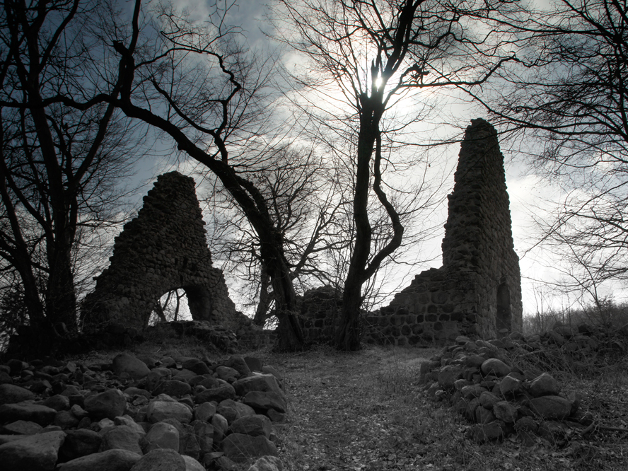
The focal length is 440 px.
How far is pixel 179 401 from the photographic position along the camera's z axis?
3.29m

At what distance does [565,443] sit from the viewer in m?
2.52

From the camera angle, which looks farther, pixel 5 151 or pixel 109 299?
pixel 109 299

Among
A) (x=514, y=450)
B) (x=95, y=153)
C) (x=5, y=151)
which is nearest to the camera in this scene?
(x=514, y=450)

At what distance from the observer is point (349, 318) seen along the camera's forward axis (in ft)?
23.4

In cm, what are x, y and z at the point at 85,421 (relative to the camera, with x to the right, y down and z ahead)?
(-136, 111, 268)

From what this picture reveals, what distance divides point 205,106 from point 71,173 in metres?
2.56

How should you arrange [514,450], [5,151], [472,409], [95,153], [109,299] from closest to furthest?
[514,450]
[472,409]
[5,151]
[95,153]
[109,299]

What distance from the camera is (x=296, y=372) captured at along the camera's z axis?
564 centimetres

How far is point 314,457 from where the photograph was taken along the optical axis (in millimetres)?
2798

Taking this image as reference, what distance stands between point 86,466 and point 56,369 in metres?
2.47

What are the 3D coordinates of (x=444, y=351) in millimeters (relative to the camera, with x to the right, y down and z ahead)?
(1535, 1358, 5136)

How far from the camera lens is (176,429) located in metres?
2.57

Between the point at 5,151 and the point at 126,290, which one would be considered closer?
the point at 5,151

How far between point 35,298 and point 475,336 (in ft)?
21.3

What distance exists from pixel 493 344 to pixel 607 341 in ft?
3.58

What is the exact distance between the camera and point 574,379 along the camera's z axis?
3467 mm

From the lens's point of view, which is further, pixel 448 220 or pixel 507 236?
pixel 507 236

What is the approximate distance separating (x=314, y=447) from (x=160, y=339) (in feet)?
21.0

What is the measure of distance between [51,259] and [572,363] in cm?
670

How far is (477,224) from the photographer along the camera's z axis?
26.3 ft

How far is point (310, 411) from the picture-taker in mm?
3845

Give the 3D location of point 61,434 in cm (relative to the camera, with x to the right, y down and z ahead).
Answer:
(-128, 101, 228)
